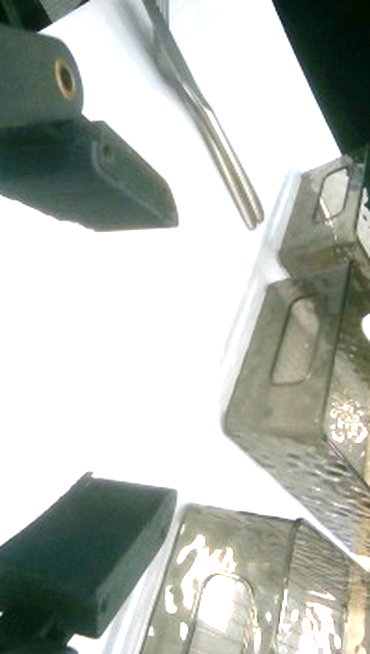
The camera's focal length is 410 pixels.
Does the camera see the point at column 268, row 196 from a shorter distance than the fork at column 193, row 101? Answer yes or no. No
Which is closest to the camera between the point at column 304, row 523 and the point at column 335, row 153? The point at column 304, row 523
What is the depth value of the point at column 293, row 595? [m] About 0.326 m
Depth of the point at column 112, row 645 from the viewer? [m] About 0.205 m
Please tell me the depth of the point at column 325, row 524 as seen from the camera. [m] About 0.370 m
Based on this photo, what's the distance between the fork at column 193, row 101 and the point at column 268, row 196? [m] About 0.119 m
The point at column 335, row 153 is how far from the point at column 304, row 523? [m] About 0.497 m
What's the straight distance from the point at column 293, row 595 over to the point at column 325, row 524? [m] About 0.070 m
